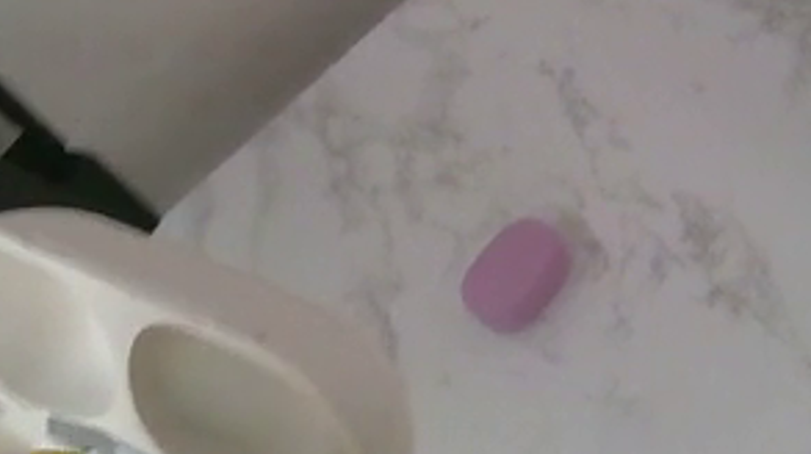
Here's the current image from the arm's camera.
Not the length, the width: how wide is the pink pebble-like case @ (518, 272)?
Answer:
43 millimetres
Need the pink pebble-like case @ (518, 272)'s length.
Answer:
61 millimetres
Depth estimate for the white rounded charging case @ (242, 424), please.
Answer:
92 millimetres
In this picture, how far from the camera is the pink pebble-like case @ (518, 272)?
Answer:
556 millimetres
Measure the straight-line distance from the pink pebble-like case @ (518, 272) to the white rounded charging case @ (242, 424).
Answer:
471 millimetres
